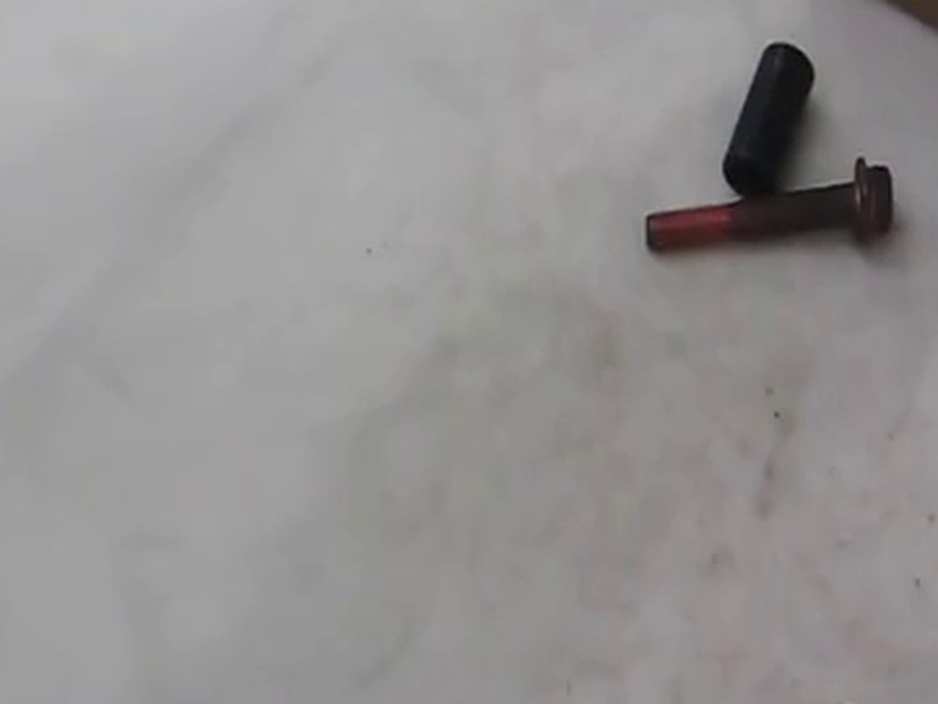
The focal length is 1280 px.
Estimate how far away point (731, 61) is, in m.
0.355
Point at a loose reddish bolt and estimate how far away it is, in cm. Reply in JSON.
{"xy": [765, 214], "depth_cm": 34.1}
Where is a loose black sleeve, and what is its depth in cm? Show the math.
Position in the image: (770, 110)
Edges: (742, 196), (796, 47)
Span in pixels = sqrt((796 - 742)^2 + (196 - 47)^2) = 158 px
Physical span ≈ 4.5 cm
Distance from the camera = focal length * physical span / span in pixels = 1280 * 4.5 / 158 = 36.5 cm
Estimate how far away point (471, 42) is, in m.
0.364
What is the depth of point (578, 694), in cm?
31.1
